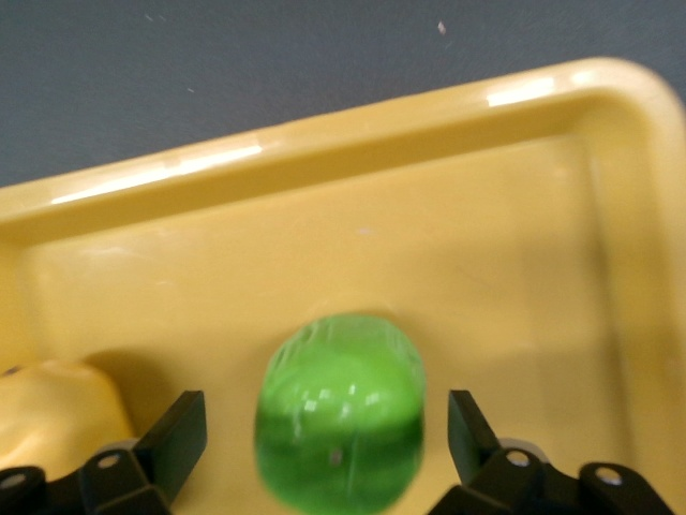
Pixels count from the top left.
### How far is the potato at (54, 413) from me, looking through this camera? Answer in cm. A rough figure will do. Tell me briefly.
That's 15 cm.

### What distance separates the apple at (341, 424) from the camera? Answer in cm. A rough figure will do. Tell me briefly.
Looks like 13 cm.

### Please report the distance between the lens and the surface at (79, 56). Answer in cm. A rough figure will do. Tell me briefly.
The surface at (79, 56) sits about 19 cm away.

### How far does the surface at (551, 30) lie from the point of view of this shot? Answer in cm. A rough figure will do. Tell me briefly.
I'd say 18 cm.

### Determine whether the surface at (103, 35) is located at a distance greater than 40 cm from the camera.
no

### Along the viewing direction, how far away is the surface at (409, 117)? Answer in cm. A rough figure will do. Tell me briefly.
I'd estimate 17 cm.

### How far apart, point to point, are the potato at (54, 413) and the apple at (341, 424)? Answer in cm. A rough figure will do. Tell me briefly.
About 11 cm.

